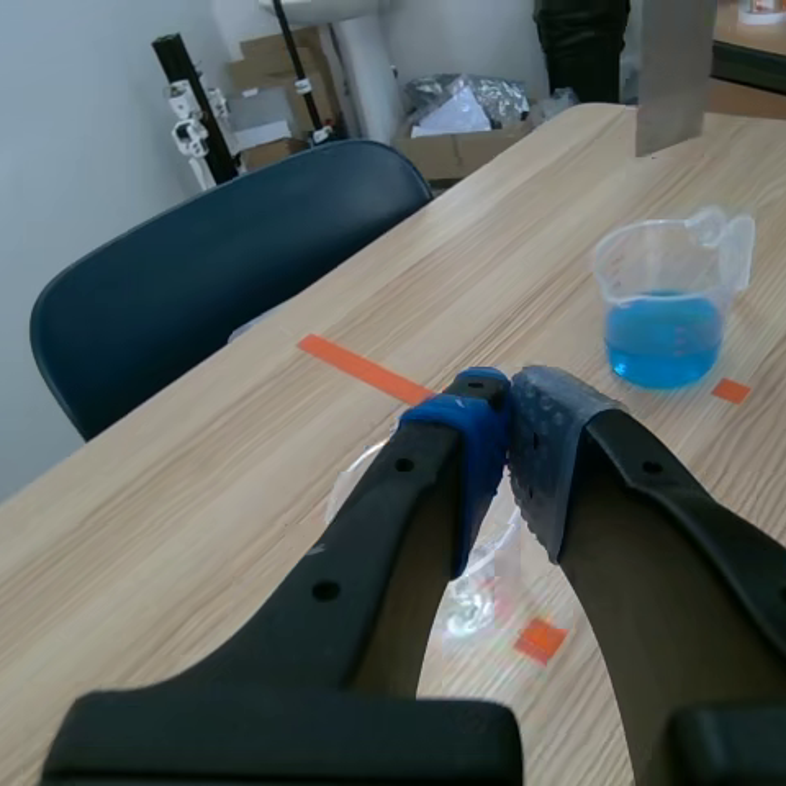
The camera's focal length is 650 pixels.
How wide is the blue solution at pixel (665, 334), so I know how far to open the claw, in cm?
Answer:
~7 cm
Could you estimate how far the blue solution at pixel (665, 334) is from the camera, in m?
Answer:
~0.41 m
